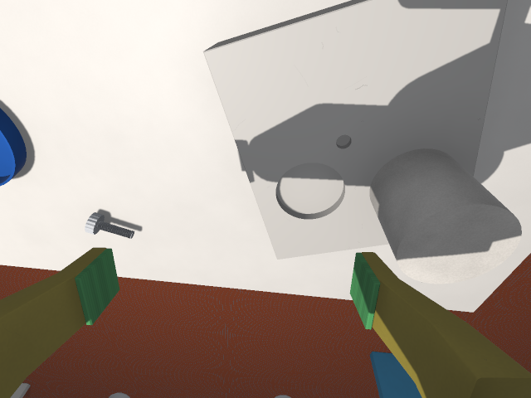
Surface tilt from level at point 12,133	81 deg
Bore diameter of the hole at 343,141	0.3 inches
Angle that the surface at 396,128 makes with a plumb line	90 deg
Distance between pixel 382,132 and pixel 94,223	9.5 inches
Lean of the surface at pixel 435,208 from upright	1 deg
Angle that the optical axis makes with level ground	54 deg
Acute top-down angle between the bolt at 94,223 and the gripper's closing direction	21 deg
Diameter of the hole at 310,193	1.8 inches
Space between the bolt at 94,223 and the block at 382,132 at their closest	5.1 inches
